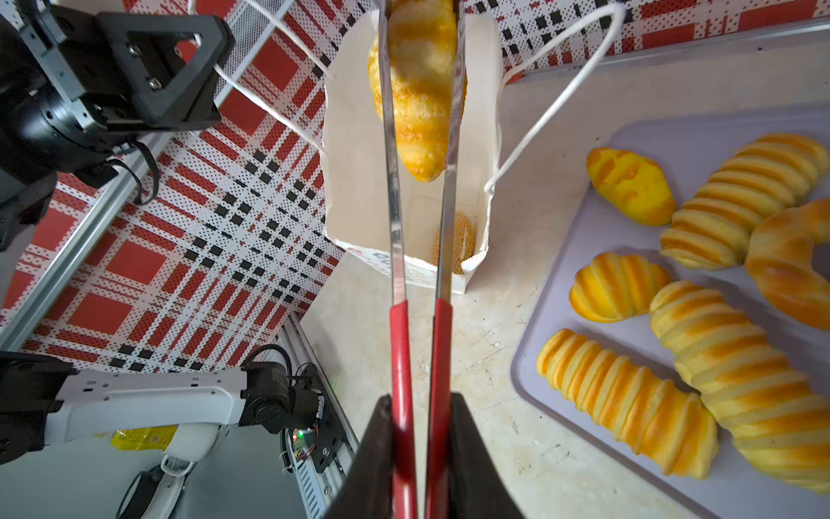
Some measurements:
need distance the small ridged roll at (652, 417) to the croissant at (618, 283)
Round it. I'd say 11 cm.
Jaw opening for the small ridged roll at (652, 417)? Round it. Roughly 6 cm.
